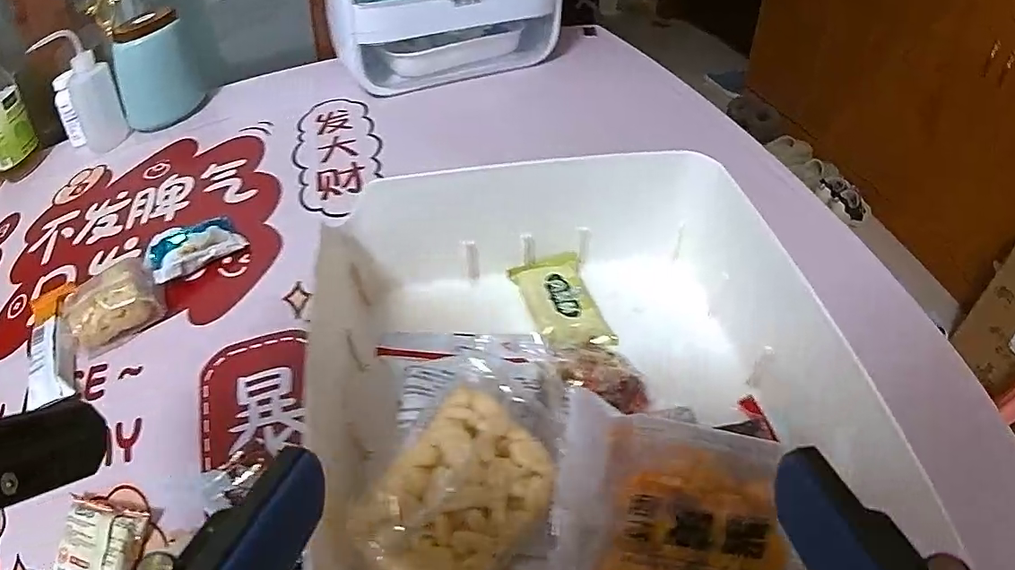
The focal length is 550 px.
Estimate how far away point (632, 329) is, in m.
0.34
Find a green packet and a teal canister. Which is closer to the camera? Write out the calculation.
Green packet: at (564, 311), depth ≈ 32.5 cm
Teal canister: at (155, 69), depth ≈ 46.5 cm
Compare the depths: 32.5 < 46.5
Closer: green packet
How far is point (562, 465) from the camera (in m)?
0.21
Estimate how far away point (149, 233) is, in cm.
38.7
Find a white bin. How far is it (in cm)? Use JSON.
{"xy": [689, 275], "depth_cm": 36.8}
